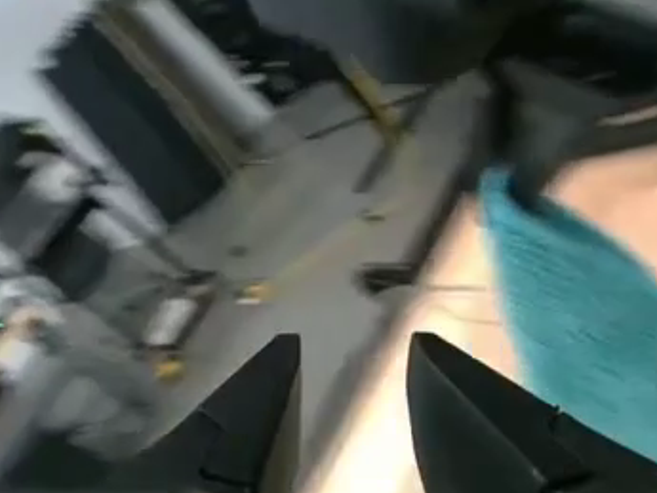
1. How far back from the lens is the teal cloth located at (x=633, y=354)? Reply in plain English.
0.7 feet from the camera.
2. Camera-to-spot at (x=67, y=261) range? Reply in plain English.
That's 11.3 feet.
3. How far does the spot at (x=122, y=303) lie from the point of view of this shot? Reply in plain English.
Around 12.6 feet.
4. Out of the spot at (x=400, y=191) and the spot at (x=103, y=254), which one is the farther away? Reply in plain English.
The spot at (x=103, y=254) lies farther out.
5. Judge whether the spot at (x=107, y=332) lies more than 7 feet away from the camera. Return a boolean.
true
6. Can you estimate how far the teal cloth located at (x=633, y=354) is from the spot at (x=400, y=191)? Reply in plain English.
Approximately 8.9 feet.
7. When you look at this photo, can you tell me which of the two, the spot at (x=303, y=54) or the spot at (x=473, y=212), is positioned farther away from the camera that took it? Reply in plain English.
The spot at (x=303, y=54), it's more distant.
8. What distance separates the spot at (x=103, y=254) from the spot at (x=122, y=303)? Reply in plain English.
They're about 1.1 feet apart.
